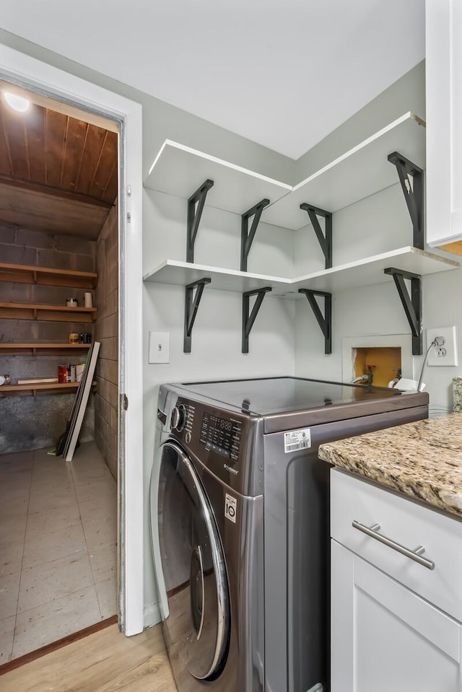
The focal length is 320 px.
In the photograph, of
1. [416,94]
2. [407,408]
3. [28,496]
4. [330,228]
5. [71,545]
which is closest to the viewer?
[407,408]

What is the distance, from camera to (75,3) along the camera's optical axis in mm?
1024

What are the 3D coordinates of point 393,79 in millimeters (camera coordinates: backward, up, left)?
(-1275, 1066, -648)

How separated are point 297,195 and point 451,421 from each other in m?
1.06

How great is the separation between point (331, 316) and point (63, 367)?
127 inches

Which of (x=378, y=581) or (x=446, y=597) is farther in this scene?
(x=378, y=581)

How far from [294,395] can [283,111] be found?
4.21 ft

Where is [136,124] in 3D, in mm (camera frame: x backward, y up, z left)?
(-1316, 915, 389)

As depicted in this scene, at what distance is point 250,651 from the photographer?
702mm

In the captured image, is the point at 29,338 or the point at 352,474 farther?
the point at 29,338

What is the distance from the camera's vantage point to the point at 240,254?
5.32 feet

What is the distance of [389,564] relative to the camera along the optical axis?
0.61m

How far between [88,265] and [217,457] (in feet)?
12.4

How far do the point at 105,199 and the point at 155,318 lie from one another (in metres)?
2.16

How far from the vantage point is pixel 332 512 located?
29.3 inches

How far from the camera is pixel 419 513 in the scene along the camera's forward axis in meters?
0.56

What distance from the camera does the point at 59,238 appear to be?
3.76 metres

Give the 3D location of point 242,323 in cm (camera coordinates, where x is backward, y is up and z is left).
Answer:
(-162, 11, -6)

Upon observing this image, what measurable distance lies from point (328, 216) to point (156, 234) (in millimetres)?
841

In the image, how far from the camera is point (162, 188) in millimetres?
1375

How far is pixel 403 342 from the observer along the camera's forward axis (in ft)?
4.15

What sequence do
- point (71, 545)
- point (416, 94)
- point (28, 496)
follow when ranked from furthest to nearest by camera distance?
point (28, 496)
point (71, 545)
point (416, 94)

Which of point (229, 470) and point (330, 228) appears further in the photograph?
point (330, 228)
